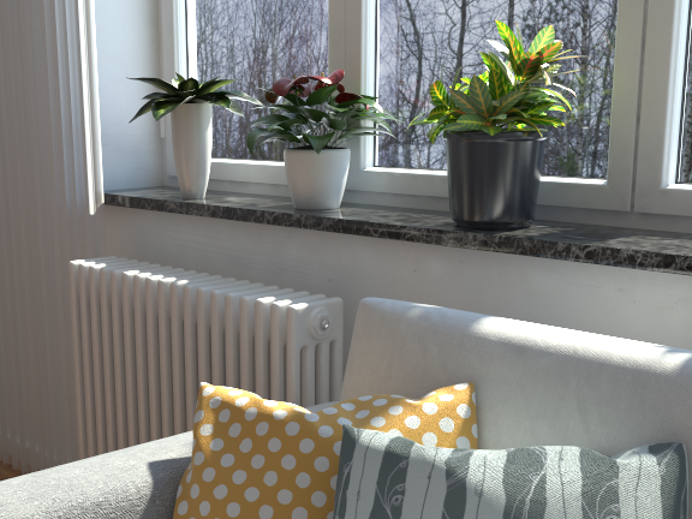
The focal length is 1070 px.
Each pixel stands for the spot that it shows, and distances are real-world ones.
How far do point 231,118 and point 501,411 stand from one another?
157cm

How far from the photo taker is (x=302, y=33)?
2.70 m

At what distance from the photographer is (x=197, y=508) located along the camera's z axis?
1.57 metres

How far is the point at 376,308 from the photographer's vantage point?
6.02ft

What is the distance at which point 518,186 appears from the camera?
205 centimetres

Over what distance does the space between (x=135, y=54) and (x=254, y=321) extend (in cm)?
112

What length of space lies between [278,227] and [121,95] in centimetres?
82

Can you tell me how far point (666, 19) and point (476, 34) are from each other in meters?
0.45

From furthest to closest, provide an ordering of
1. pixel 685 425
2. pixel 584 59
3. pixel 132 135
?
pixel 132 135 → pixel 584 59 → pixel 685 425

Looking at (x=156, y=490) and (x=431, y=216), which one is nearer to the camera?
(x=156, y=490)

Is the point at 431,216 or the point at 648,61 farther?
the point at 431,216

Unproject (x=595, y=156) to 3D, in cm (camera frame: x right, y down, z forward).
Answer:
(48, -20, 216)

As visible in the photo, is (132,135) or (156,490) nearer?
(156,490)

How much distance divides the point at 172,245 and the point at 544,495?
1.63 meters

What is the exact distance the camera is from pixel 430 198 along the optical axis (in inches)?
95.6

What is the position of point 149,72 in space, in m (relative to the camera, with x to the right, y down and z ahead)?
(-0.56, -0.53, 3.06)

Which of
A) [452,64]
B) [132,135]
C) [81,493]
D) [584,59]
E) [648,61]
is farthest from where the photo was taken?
[132,135]

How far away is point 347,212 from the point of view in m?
2.39

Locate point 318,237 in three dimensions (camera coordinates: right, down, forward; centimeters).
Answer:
(-6, -5, 237)

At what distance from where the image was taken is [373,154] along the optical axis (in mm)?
2575

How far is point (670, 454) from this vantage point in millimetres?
1369

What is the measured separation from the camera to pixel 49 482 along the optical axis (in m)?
1.57

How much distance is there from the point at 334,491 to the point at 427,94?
1.18 meters
